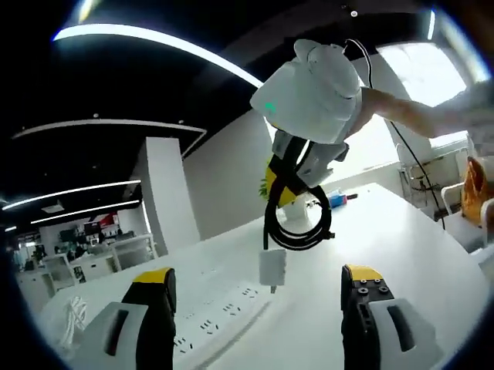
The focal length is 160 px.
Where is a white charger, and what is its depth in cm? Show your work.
Location: (272, 268)
Edge pixels: (258, 267), (285, 267)
Apparent size = 285 - 258 = 27 px
True size ≈ 3.3 cm
Distance from the camera = focal length * true size / apparent size = 160 * 3.3 / 27 = 19.6 cm
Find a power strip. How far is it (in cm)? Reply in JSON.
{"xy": [220, 312], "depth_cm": 18.0}
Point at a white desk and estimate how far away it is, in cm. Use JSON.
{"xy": [386, 239], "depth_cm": 27.0}
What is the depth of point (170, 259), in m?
0.646
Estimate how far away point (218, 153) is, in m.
3.058
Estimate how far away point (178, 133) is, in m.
2.760
